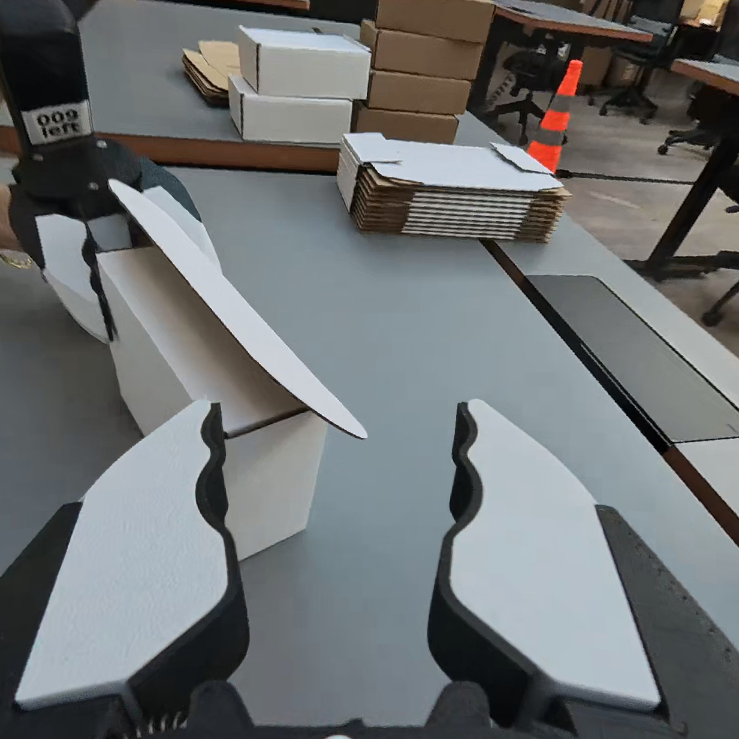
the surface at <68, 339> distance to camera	0.366 m
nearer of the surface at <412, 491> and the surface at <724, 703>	the surface at <724, 703>
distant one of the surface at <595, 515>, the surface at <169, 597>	the surface at <595, 515>
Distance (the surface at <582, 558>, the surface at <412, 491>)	0.237 m
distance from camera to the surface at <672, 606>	0.070 m
